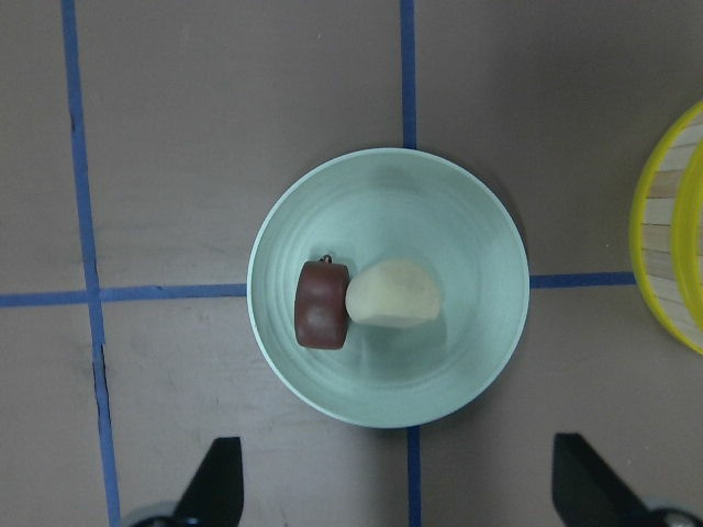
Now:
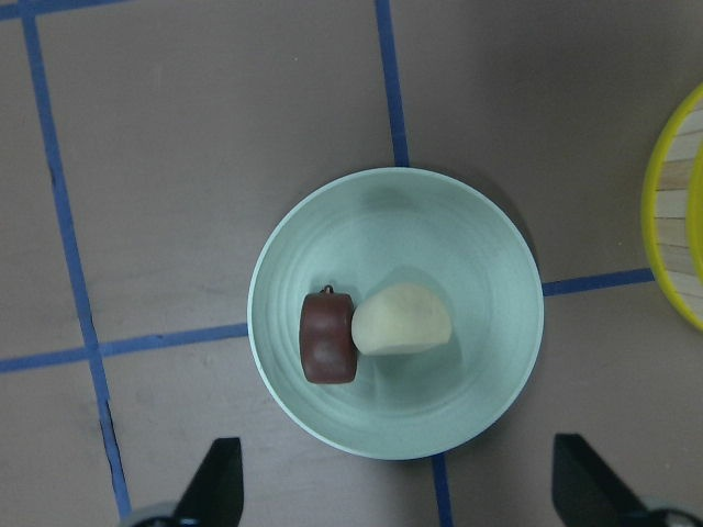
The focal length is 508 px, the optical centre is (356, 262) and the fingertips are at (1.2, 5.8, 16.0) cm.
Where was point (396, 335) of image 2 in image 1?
[388, 307]
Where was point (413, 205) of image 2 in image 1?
[416, 188]
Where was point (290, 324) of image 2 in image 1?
[287, 289]
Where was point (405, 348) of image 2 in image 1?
[395, 320]
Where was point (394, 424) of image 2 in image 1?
[377, 394]
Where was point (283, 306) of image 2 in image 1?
[282, 271]
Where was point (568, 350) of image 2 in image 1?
[547, 342]
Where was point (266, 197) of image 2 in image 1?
[277, 165]
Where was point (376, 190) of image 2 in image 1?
[382, 169]
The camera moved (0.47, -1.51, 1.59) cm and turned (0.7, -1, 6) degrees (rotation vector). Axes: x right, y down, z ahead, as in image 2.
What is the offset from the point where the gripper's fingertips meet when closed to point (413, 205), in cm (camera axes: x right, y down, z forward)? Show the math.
Match in image 1: (416, 188)
Lens distortion: small, but the shift is too small to rely on once the turn is undone
Depth by eye ≈ 35.2 cm
Right of the camera = (x − centre x) × depth ÷ focal length = (413 − 356) × 35.2 ÷ 508 = 3.9 cm
Down from the camera = (y − centre y) × depth ÷ focal length = (205 − 262) × 35.2 ÷ 508 = -3.9 cm
From the fingertips = (right, down, depth) − fingertips = (3.9, -3.9, 35.2) − (1.2, 5.8, 16.0) = (2.7, -9.7, 19.2) cm
If I closed now, would that point be between the fingertips? no
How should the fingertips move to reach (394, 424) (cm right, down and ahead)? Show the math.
Match in image 1: (377, 394)
Lens distortion: small
Corrected for the turn = (377, 394) rotated by (-0.7, 1, -6) degrees = (400, 397)
Parallax in y = 397 − 424 = -27 px
Pixels from centre = 397 − 262 = 135 px
Depth = (focal length × move down − pixels from centre × move ahead) ÷ parallax = (508 × (-1.51) − 135 × 1.59) ÷ (-27) = (-767.08 − 214.65) ÷ (-27) = -981.73 ÷ (-27) = 36.4 cm
Right of the camera = (x − centre x) × depth ÷ focal length = (394 − 356) × 36.4 ÷ 508 = 2.7 cm
Down from the camera = (y − centre y) × depth ÷ focal length = (424 − 262) × 36.4 ÷ 508 = 11.6 cm
From the fingertips = (right, down, depth) − fingertips = (2.7, 11.6, 36.4) − (1.2, 5.8, 16.0) = (1.5, 5.8, 20.4) cm
If I closed now, would that point be between the fingertips? no
